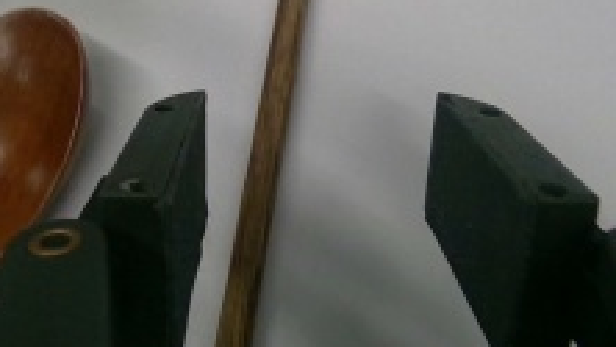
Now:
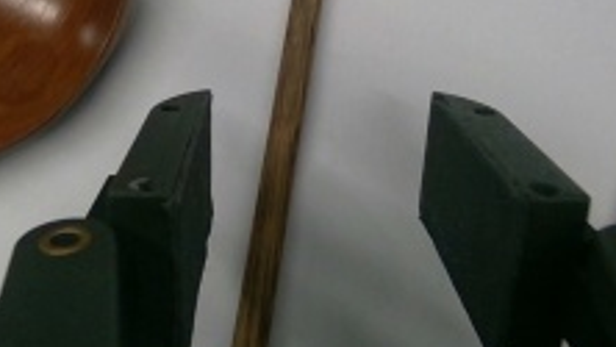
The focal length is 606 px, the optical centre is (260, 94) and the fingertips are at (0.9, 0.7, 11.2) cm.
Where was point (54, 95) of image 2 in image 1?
[2, 232]
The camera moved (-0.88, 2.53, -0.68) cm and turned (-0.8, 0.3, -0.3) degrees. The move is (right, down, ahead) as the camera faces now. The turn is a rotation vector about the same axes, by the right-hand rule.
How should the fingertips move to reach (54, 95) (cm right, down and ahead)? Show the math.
In image 1: (2, 232)
Lens distortion: small
With the camera's turn undone = (2, 232) rotated by (0.8, -0.3, 0.3) degrees = (-2, 222)
Disparity in y = 222 − 95 = 127 px
Pixels from centre = 222 − 94 = 128 px
Depth = (focal length × move down − pixels from centre × move ahead) / disparity = (606 × 2.53 − 128 × (-0.68)) / 127 = (1533.18 − (-87.04)) / 127 = 1620.22 / 127 = 12.8 cm
Right of the camera = (x − centre x) × depth / focal length = (54 − 260) × 12.8 / 606 = -4.4 cm
Down from the camera = (y − centre y) × depth / focal length = (95 − 94) × 12.8 / 606 = 0.0 cm
From the fingertips = (right, down, depth) − fingertips = (-4.4, 0.0, 12.8) − (0.9, 0.7, 11.2) = (-5.3, -0.7, 1.6) cm
Is that point where the fingertips would close? no
